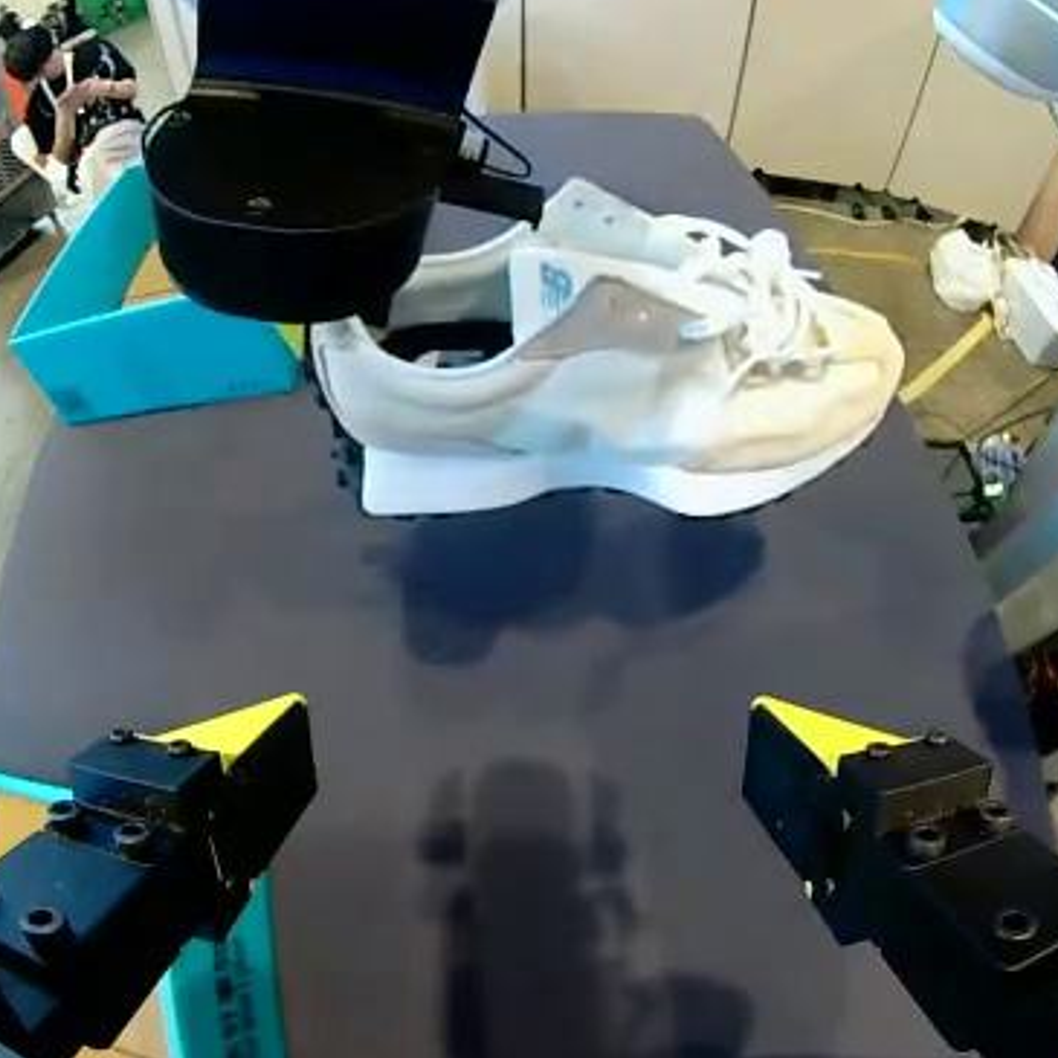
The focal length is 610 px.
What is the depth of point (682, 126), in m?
0.970
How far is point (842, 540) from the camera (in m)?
0.494
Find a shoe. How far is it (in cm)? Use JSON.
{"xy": [676, 372], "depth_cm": 23.3}
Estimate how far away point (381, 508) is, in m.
0.277
